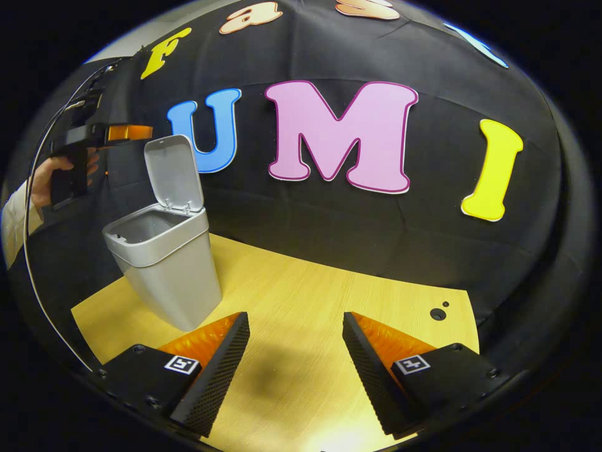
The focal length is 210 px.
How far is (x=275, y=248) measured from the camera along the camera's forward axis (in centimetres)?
74.5

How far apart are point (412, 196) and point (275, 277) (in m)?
0.506

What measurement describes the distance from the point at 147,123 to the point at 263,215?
725 millimetres

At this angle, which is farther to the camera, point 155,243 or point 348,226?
point 348,226

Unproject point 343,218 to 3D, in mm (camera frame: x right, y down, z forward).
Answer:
(123, -24, 570)

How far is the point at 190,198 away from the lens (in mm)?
421

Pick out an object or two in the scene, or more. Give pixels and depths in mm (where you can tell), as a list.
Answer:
- grey desktop bin (167, 263): 334 mm
- wooden table (327, 295): 577 mm
- thin cable (28, 263)
- white sleeve (16, 220)

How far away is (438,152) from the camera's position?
0.369 metres

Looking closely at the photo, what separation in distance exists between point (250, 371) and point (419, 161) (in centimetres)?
68.5

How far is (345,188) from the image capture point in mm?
514

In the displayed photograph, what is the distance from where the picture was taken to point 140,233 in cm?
42.8

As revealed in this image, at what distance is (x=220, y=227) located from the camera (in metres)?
0.785

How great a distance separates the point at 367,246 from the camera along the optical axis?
59.3cm

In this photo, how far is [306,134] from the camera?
0.463m

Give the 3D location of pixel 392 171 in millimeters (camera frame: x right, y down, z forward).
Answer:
(227, -155, 442)

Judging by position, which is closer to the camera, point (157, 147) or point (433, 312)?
point (157, 147)

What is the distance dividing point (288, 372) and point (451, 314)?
534 millimetres

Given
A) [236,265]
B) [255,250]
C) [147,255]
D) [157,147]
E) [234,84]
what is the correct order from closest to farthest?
[147,255] < [157,147] < [234,84] < [236,265] < [255,250]
